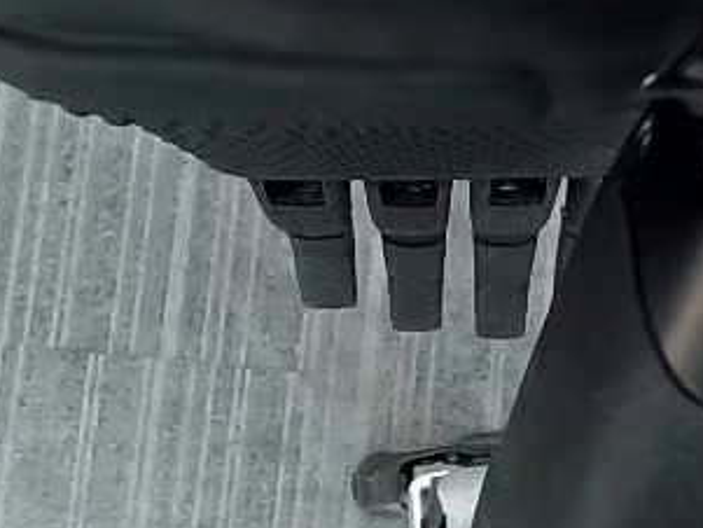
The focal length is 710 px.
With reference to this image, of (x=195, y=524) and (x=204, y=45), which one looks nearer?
(x=204, y=45)

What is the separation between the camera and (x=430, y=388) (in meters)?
0.55

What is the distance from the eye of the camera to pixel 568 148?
80 mm

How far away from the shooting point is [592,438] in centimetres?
6.4

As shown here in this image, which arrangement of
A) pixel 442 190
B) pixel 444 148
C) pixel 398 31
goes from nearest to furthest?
pixel 398 31
pixel 444 148
pixel 442 190

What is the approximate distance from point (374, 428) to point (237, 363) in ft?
0.38

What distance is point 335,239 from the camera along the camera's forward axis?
0.483 ft

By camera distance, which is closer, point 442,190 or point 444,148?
point 444,148

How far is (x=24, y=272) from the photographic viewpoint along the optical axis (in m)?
0.56

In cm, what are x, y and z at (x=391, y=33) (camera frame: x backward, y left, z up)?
(-5.9, -0.3, 1.9)

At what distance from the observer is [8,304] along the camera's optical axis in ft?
1.84

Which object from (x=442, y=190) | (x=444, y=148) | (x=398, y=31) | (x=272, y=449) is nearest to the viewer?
(x=398, y=31)

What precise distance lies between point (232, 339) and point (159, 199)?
0.12 meters

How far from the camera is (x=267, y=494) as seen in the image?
0.55 metres

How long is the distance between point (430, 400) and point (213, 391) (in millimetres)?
165

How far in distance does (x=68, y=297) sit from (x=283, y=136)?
518 millimetres

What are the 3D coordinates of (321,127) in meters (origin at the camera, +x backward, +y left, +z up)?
(-0.079, 0.003, 0.015)

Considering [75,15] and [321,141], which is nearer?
[75,15]

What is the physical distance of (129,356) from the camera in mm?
557

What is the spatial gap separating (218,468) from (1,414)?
0.521 ft

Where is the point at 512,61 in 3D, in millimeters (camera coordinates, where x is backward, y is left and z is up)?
(-60, -14, 17)

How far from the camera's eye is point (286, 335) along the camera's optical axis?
1.821 ft
